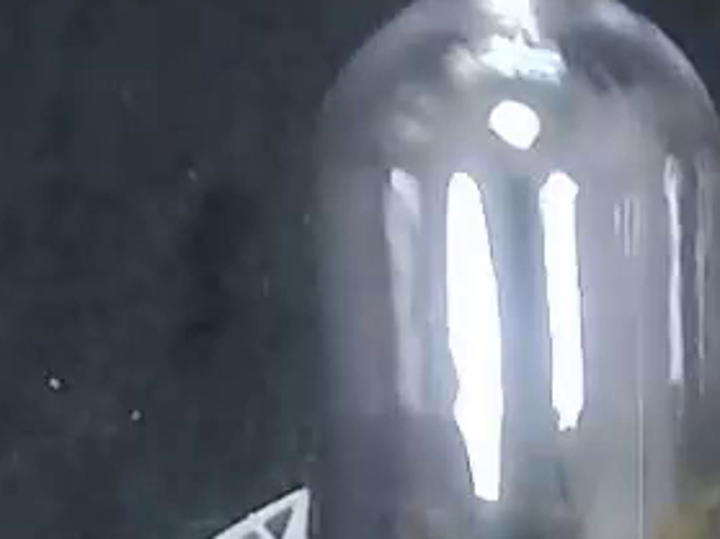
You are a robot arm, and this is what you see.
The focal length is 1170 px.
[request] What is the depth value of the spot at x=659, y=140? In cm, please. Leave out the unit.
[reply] 11.2
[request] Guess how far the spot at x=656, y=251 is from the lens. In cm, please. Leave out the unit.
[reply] 11.1
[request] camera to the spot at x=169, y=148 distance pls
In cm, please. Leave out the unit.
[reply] 15.9
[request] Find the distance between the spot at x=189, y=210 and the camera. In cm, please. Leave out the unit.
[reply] 15.8
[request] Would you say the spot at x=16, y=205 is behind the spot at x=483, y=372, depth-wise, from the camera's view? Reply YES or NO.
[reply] YES
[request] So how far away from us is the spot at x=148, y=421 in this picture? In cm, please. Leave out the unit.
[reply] 15.8
